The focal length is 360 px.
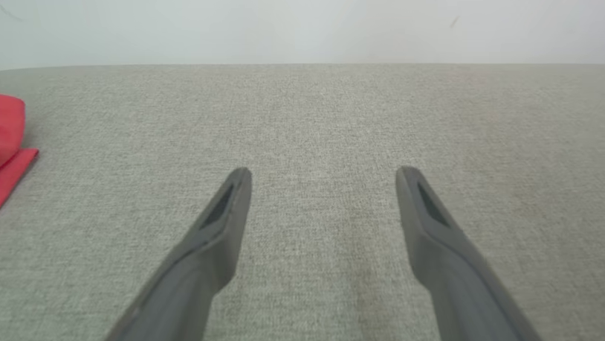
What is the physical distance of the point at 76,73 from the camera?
0.329 meters

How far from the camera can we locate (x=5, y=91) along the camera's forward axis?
296mm

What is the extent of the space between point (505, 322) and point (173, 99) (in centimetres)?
25.7

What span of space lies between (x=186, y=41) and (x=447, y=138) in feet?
1.282

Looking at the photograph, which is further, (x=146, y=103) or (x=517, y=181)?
(x=146, y=103)

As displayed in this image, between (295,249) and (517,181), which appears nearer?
(295,249)

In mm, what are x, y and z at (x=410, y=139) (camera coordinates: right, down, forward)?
(68, -19, 216)

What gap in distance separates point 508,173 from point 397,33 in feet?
1.159

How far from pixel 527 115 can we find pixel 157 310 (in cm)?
26.6

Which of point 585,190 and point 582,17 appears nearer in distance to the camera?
point 585,190

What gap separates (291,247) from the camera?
0.508 ft

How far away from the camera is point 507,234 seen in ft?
0.520

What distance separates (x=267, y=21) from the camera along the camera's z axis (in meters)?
0.473

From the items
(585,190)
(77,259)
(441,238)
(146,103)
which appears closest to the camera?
(441,238)

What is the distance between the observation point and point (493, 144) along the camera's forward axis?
212 millimetres

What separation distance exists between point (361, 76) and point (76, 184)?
22.6cm

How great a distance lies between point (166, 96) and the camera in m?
0.271

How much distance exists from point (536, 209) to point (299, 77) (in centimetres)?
20.7

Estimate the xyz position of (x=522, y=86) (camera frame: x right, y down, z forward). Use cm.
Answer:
(19.0, -7.2, 29.3)

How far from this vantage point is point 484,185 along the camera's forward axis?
0.183 meters

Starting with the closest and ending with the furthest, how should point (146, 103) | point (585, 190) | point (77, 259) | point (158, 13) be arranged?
point (77, 259), point (585, 190), point (146, 103), point (158, 13)

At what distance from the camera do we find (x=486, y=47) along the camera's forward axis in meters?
0.501

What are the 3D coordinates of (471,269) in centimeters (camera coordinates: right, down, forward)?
(3.4, 2.0, 6.9)
